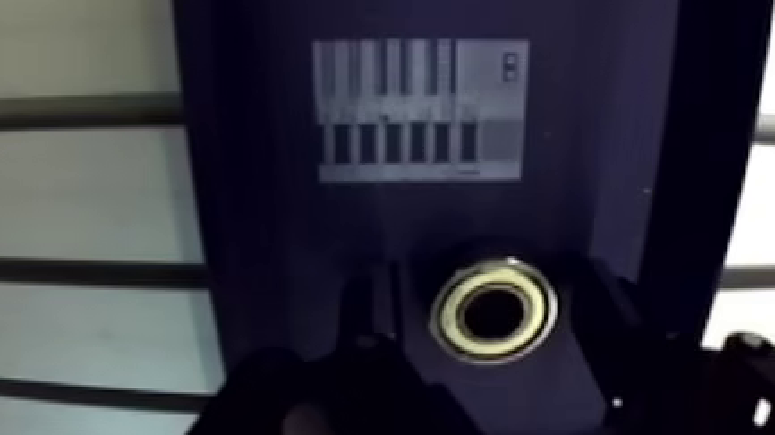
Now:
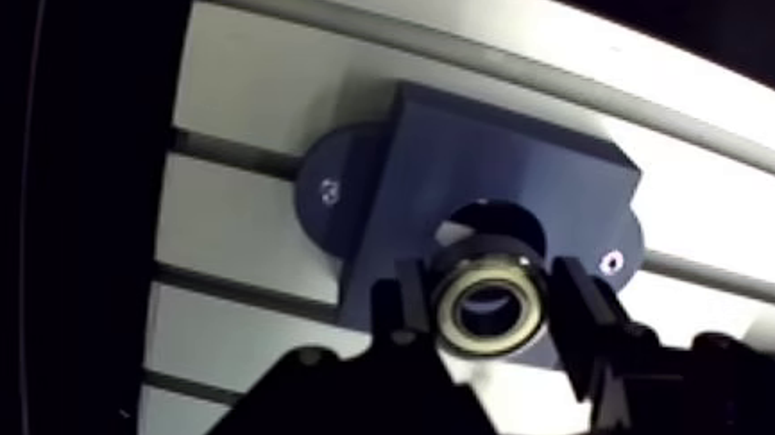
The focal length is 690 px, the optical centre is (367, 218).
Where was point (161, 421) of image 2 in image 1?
out of view
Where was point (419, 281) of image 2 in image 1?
on the gripper
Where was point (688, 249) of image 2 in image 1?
out of view
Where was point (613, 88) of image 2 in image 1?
out of view
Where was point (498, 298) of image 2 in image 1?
moved
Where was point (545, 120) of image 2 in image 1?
out of view
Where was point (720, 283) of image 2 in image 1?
out of view
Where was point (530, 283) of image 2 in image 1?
moved
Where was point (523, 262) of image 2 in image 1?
moved
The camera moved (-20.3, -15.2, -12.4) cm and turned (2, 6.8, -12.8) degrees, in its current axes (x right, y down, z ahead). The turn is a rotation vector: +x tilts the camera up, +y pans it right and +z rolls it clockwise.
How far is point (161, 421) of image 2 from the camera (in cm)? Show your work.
Same point in image 1: out of view, so can't triangulate
Depth ~ 26.5 cm
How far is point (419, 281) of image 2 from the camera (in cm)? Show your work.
Same point in image 1: it moves with the camera, so can't triangulate
Depth ~ 16.2 cm
